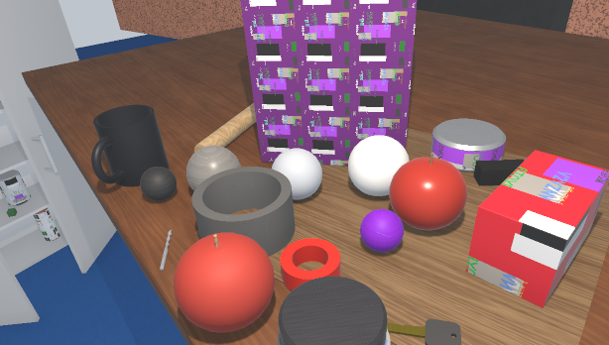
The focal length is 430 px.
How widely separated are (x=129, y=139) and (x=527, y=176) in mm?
418

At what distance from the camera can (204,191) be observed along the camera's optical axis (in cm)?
41.9

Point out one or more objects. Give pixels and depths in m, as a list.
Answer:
- ball (158, 183): 0.473 m
- can (467, 143): 0.497 m
- key (432, 334): 0.311 m

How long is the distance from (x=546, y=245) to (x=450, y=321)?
8.9 cm

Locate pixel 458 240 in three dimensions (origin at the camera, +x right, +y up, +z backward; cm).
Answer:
(14.7, -6.5, -40.4)

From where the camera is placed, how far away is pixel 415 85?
77.2cm

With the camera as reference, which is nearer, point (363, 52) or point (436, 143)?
point (363, 52)

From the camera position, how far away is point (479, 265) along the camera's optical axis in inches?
13.96

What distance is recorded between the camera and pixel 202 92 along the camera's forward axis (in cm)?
80.7

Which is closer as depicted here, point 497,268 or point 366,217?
point 497,268

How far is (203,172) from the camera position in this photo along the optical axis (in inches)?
17.94

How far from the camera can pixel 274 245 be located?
399 mm

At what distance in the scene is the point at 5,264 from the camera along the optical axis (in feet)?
3.86

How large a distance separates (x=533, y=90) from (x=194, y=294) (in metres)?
0.67

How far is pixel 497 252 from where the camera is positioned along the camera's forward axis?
1.106 ft

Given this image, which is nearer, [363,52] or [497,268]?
[497,268]

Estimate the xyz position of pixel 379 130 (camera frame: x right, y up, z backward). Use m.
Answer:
(0.088, 0.049, -0.503)

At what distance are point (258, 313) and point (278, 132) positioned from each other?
26.9 cm
